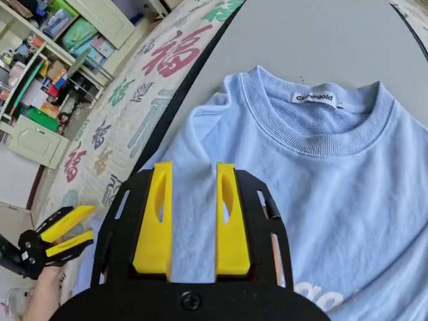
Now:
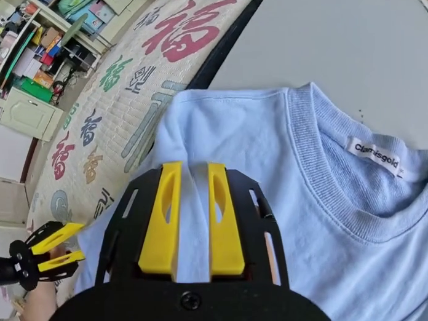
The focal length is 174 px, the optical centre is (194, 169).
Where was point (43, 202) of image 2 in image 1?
[54, 204]
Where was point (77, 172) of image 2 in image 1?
[88, 170]
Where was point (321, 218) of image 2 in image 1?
[278, 149]
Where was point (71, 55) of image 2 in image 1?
[76, 86]
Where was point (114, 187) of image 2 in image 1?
[122, 170]
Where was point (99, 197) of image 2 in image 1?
[108, 182]
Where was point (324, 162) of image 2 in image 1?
[273, 112]
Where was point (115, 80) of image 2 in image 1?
[121, 96]
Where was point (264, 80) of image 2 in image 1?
[229, 75]
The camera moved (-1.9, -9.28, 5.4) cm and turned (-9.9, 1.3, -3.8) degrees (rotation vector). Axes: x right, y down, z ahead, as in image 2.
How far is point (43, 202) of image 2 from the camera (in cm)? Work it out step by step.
In image 1: (54, 204)
Lens distortion: too large to triangulate
Estimated depth ≈ 41.5 cm
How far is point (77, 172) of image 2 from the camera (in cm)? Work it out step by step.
In image 1: (88, 170)
Lens distortion: too large to triangulate
Estimated depth ≈ 34.6 cm
